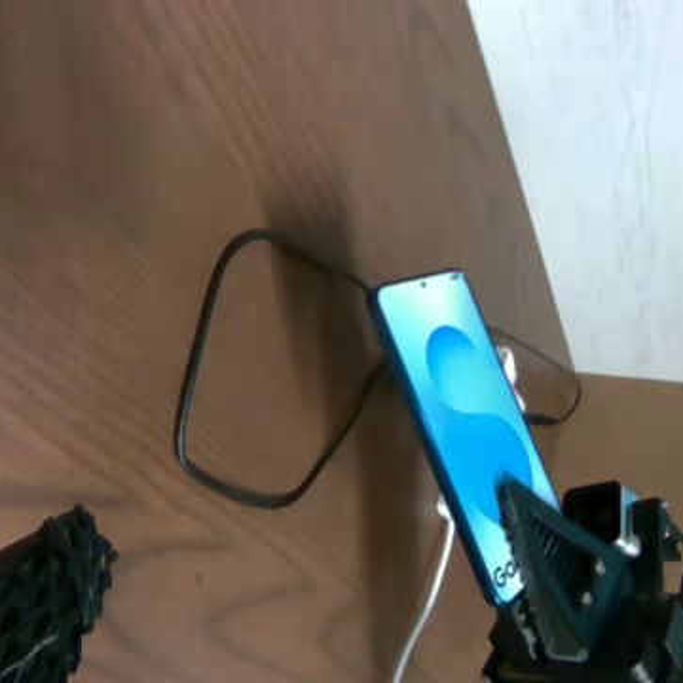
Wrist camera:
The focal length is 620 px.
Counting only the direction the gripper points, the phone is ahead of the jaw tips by 8 inches.
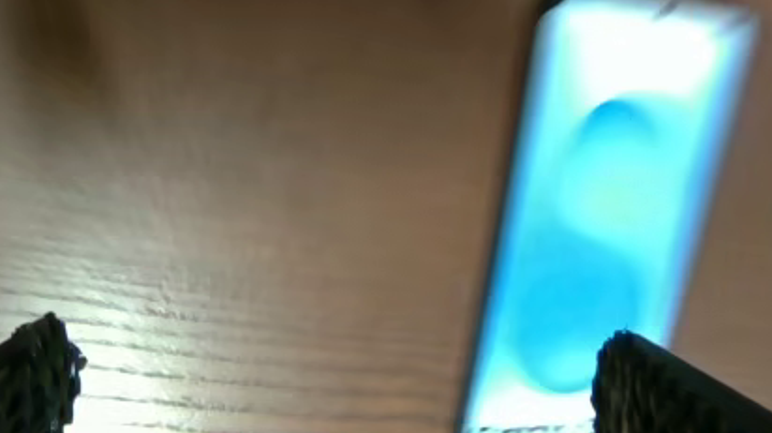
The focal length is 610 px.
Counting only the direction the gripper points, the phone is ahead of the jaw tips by 4 inches.
